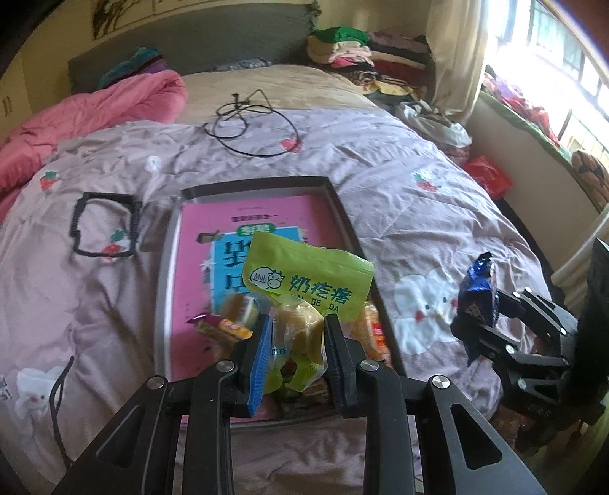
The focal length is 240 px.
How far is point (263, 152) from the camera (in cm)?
43.0
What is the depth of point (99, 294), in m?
0.22
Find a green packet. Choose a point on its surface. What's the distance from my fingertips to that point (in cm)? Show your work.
Where the fingertips would meet: at (299, 322), depth ≈ 13.1 cm
Green packet: at (282, 269), depth ≈ 13.4 cm
Forward = object depth − fingertip depth = 13.4 − 13.1 = 0.3 cm
Right of the fingertips ≈ -1.0 cm
Down from the fingertips ≈ -3.0 cm
Distance = √(forward² + right² + down²) = √(0.3² + (-1.0)² + (-3.0)²) = 3.2 cm
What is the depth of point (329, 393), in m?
0.18
